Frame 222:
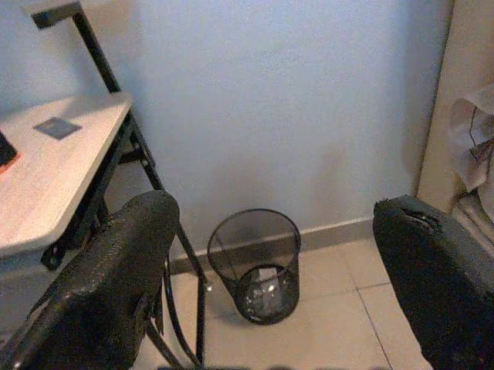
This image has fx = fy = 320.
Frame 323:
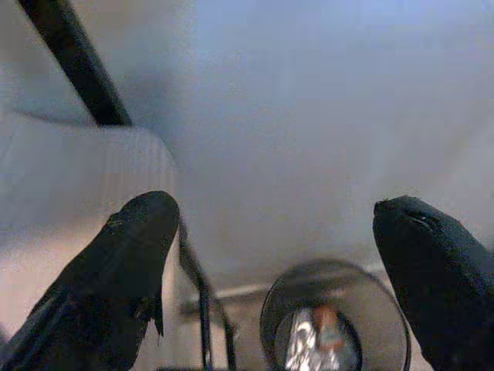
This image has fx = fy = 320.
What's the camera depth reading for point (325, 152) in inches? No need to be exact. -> 15
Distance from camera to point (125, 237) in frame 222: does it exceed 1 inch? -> Yes
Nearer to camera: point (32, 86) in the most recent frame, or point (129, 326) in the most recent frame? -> point (129, 326) in the most recent frame
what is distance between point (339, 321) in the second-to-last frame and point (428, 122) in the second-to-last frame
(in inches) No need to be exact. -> 24
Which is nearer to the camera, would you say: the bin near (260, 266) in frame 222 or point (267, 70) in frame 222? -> point (267, 70) in frame 222
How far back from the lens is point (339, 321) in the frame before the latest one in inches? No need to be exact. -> 35
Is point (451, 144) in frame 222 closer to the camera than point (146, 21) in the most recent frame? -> No
